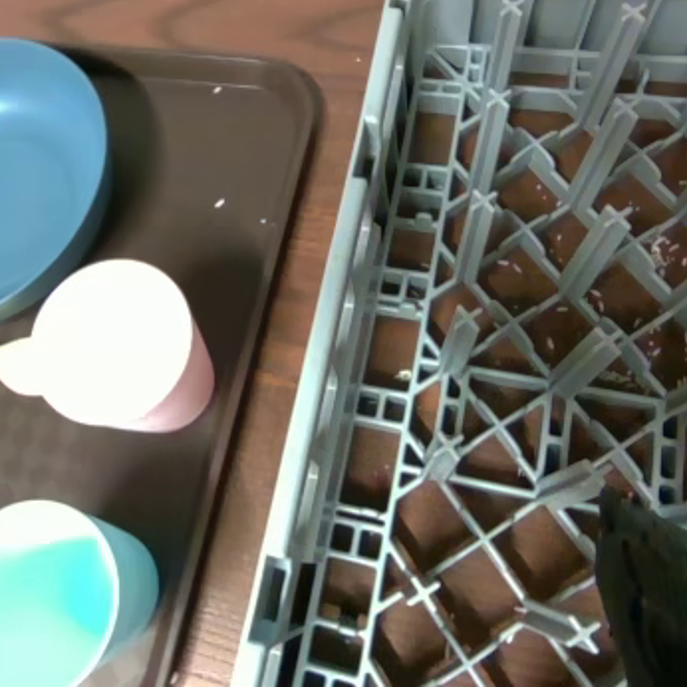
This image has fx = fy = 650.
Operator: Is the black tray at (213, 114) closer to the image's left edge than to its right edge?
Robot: Yes
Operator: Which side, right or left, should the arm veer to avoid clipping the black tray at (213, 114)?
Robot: Right
